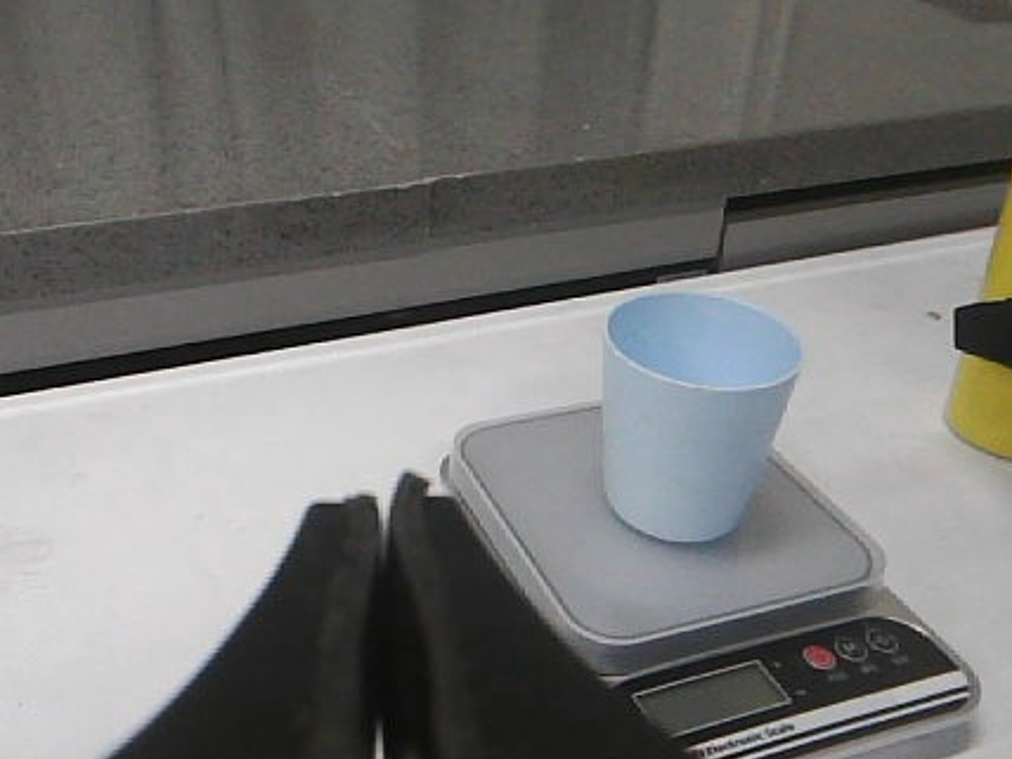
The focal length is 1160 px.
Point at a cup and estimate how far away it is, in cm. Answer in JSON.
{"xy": [727, 370], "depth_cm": 48.4}
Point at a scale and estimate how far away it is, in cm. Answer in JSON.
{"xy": [764, 649], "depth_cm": 44.5}
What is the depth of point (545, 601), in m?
0.450
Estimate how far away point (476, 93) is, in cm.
79.4
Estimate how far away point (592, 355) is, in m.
0.673
